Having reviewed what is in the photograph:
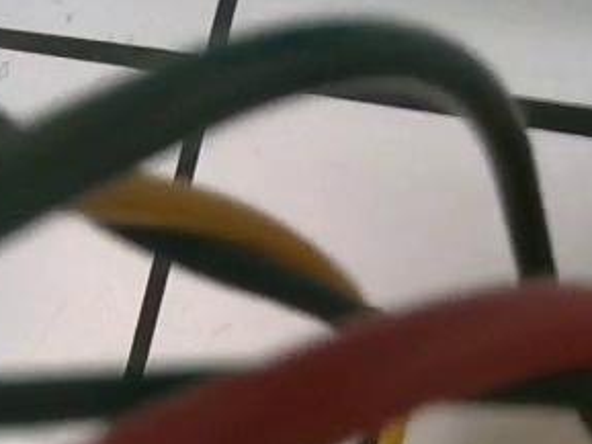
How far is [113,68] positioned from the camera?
0.15 metres

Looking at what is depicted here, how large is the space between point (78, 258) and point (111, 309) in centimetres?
1.2

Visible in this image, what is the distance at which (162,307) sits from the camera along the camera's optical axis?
132mm

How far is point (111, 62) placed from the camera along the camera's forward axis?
0.481 feet

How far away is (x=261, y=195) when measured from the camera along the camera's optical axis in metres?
0.12

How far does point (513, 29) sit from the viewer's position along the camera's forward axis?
0.352 feet

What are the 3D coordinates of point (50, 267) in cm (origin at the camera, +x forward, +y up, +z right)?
(14.7, -0.8, -4.4)

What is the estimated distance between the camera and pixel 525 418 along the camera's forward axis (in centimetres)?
9.9

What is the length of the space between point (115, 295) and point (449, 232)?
60 millimetres

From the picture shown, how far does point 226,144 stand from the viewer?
0.426 feet

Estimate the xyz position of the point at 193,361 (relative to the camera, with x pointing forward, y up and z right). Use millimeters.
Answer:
(127, -22, -16)

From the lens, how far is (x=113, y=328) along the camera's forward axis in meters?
0.14

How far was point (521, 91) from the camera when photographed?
10.5 cm

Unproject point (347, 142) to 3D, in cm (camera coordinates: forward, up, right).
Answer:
(11.8, 1.1, 0.8)
